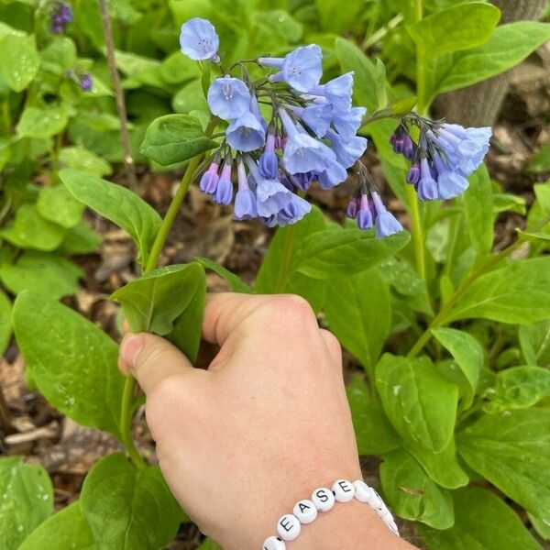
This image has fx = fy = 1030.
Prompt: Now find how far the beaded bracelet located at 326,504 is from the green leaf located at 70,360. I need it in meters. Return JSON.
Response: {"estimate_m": 0.172}

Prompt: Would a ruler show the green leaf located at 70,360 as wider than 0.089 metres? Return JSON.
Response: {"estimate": false}

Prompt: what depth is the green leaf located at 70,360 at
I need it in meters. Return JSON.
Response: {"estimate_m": 0.485}

